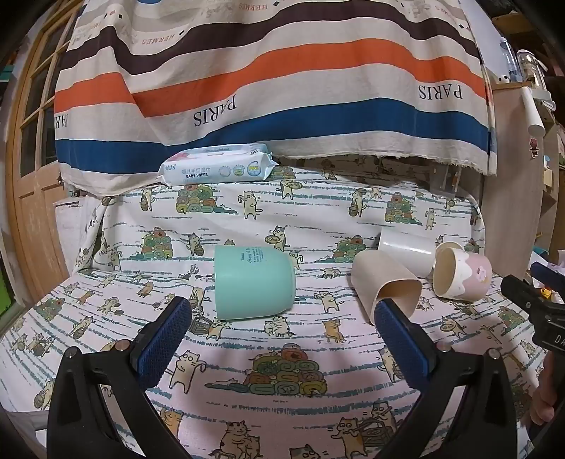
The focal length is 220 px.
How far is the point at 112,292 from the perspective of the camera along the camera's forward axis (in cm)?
27.4

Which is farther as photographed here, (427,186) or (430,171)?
(427,186)

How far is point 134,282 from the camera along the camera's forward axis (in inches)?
12.31

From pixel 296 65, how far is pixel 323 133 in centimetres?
15.5

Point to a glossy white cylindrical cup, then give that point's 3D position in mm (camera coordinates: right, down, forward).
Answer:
(406, 256), at (221, 36, 337)

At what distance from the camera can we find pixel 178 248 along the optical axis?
38.9 cm

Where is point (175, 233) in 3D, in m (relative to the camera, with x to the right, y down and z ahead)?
(-0.202, -0.005, 0.378)

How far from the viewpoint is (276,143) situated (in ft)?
1.384

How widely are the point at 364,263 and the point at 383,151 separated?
20.5 centimetres

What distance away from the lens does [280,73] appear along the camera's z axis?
0.341 metres

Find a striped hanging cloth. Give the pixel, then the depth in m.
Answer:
(268, 81), 0.352 m

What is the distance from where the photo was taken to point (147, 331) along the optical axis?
72 millimetres

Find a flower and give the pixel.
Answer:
[481, 274]

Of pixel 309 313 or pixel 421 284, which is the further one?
pixel 309 313

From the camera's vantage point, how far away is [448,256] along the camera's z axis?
0.275 metres

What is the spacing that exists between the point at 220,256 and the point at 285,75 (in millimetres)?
364

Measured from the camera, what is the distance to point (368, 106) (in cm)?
32.6

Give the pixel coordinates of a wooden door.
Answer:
[32, 177]

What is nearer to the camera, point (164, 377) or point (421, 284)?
point (164, 377)

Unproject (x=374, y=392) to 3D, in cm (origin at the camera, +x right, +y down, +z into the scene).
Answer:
(8.5, 14.4, 14.9)

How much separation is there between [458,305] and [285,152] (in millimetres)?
442

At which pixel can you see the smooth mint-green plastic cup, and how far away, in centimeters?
(254, 282), 22.2 centimeters

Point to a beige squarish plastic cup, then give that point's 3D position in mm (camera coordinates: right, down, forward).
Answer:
(385, 282), at (117, 53, 221)
